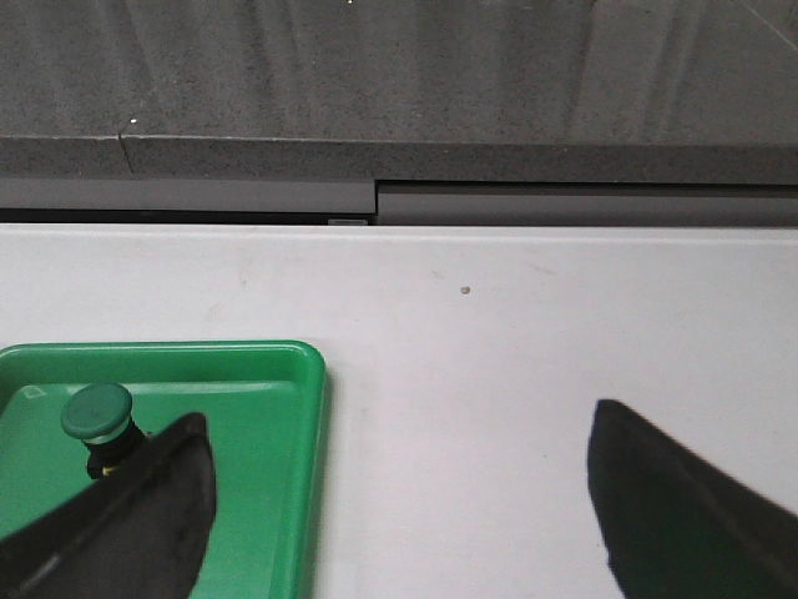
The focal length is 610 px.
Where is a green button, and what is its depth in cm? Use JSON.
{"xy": [95, 414], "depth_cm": 35.0}
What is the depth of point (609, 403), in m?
0.110
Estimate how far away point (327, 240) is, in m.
0.589
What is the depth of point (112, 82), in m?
0.609
